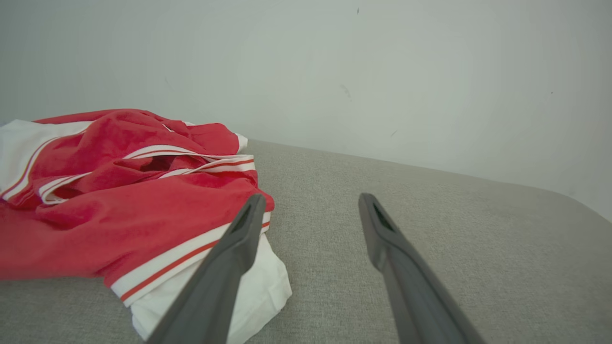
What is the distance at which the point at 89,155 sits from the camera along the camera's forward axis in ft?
0.662

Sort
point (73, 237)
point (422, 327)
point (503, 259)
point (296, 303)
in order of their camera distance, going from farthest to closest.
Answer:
point (503, 259) > point (296, 303) > point (73, 237) > point (422, 327)

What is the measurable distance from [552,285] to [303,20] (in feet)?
1.872

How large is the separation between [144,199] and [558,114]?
98.6cm

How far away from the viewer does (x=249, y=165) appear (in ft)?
0.821

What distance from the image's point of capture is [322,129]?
2.065 feet

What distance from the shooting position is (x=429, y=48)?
1.761 feet

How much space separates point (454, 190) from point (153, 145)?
410 mm

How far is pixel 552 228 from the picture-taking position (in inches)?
12.58

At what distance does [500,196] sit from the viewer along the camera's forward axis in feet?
1.231

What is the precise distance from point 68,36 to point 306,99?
0.557 metres

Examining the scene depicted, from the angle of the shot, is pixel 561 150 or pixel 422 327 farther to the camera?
pixel 561 150

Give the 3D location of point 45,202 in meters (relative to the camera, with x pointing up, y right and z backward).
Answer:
(-0.028, -0.191, -0.162)

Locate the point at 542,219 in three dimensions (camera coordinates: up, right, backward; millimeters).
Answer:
(-82, 355, -338)

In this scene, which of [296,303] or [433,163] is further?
[433,163]

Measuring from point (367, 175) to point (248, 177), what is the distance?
0.197 meters

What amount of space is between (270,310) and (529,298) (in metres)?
0.248

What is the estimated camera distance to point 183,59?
0.528 metres

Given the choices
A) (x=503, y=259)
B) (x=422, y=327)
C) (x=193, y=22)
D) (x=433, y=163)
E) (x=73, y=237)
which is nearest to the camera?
(x=422, y=327)

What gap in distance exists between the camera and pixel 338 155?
0.407 metres

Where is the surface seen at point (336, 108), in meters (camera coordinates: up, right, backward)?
(0.144, 0.078, -0.602)

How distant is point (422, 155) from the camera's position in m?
0.693
